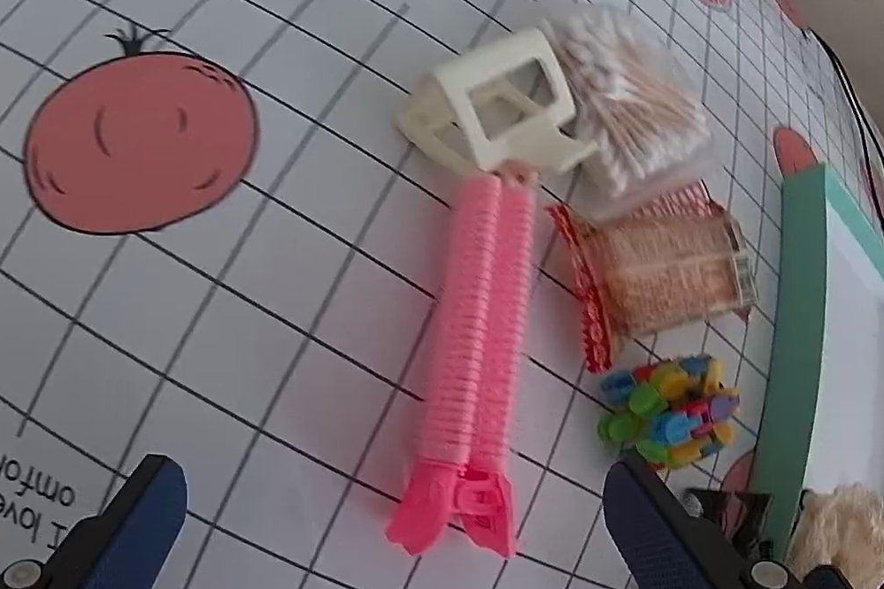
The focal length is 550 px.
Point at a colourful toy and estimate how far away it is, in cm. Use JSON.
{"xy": [676, 408], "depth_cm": 15.3}
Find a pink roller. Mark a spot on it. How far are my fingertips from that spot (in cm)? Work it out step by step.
Where the fingertips would meet: pixel (388, 454), depth: about 13.1 cm
Pink roller: pixel (449, 412), depth: about 13.8 cm
Ahead = object depth - fingertip depth = 13.8 - 13.1 = 0.7 cm
Right of the fingertips: about 1.6 cm
Down from the fingertips: about -0.9 cm
Straight-line distance = sqrt(ahead^2 + right^2 + down^2) = sqrt(0.7^2 + 1.6^2 + (-0.9)^2) = 2.0 cm
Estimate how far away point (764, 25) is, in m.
0.294
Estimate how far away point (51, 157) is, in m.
0.139
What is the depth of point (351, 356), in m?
0.158
